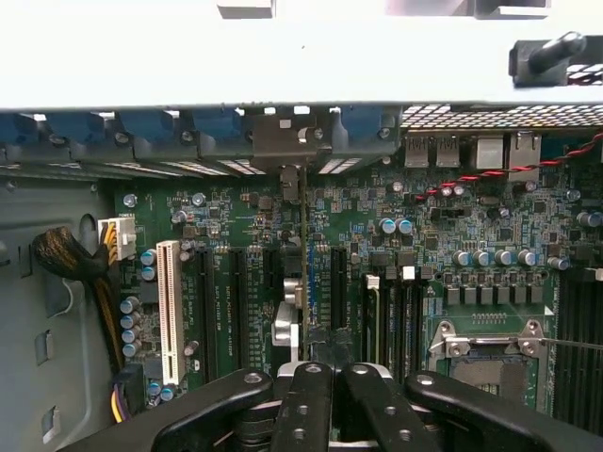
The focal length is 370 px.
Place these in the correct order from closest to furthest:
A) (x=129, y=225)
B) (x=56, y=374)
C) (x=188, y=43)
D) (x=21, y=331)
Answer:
(x=188, y=43), (x=21, y=331), (x=56, y=374), (x=129, y=225)

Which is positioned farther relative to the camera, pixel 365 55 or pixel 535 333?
pixel 535 333

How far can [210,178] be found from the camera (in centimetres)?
22.4

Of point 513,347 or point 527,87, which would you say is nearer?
point 527,87

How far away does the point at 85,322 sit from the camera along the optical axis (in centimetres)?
20.5

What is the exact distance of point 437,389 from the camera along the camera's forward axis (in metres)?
0.093

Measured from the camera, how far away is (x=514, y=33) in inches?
2.90

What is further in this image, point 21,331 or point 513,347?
point 513,347

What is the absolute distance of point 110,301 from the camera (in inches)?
8.53

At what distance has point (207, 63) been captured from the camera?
73mm

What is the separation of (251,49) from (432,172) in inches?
6.86

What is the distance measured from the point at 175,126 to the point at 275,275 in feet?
0.419

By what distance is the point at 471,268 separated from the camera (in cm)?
23.0

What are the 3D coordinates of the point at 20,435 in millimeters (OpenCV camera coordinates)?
(-120, 88, 158)

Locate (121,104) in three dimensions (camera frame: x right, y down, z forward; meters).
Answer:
(-0.036, -0.025, 0.074)

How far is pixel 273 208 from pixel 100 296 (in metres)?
0.112

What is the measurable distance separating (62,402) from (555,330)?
28.7cm

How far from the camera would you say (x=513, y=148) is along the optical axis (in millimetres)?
195

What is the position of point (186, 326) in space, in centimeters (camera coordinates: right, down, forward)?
(-7.1, 6.0, 23.0)

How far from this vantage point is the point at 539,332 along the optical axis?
23.3 cm

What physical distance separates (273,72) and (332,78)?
0.012 metres

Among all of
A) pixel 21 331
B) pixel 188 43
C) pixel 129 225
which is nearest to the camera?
pixel 188 43

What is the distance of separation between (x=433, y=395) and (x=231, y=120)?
0.294ft
